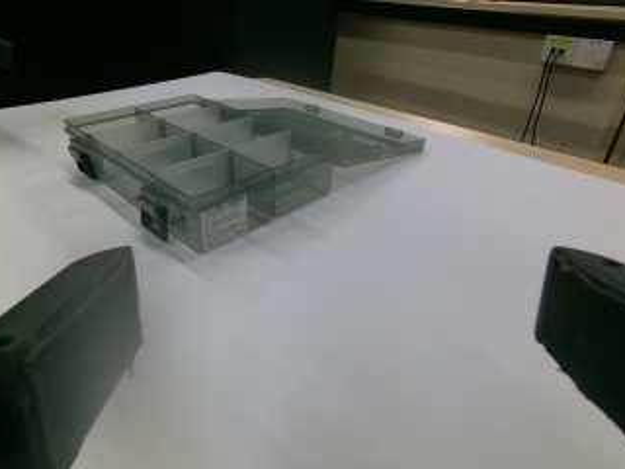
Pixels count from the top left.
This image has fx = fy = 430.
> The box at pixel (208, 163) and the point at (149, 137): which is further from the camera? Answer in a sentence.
The point at (149, 137) is the farther one.
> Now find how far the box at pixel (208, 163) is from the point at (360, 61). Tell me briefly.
Roughly 146.8 centimetres in a straight line.
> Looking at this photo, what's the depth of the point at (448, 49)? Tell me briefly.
About 137.6 centimetres from the camera.
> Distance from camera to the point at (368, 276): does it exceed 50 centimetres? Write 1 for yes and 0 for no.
0
